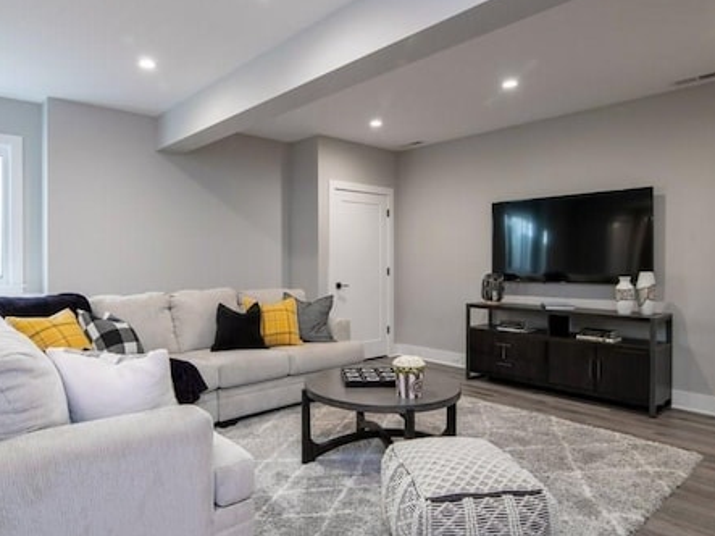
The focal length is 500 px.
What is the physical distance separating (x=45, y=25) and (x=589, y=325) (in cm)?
487

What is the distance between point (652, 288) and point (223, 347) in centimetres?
351

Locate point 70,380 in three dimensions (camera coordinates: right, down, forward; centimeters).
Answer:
(-101, 39, 165)

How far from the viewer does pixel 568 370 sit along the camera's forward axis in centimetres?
451

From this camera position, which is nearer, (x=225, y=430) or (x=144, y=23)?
(x=144, y=23)

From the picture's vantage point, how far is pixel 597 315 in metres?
4.44

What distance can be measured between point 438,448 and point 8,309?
267cm

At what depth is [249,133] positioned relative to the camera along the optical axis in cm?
537

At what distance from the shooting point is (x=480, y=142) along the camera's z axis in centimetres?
567

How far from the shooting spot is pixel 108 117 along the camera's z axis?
4.32 meters

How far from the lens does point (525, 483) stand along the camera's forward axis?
191 centimetres

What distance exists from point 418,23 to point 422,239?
3891mm

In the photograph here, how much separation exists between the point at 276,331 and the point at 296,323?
0.70 feet

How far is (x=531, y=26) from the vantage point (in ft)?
10.1

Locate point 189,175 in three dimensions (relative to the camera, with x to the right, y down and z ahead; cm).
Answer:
(-170, -94, 490)

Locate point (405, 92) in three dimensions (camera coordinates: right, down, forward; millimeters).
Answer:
(375, -1423, 4162)

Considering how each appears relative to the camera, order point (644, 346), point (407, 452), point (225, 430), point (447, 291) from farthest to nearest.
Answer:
1. point (447, 291)
2. point (644, 346)
3. point (225, 430)
4. point (407, 452)

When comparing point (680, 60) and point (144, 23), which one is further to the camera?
point (680, 60)

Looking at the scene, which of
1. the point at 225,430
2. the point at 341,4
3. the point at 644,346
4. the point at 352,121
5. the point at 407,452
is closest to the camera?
the point at 407,452

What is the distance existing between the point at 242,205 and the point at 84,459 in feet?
13.6

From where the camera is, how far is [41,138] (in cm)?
415

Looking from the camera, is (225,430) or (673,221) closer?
(225,430)

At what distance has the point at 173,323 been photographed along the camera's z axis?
3.84m
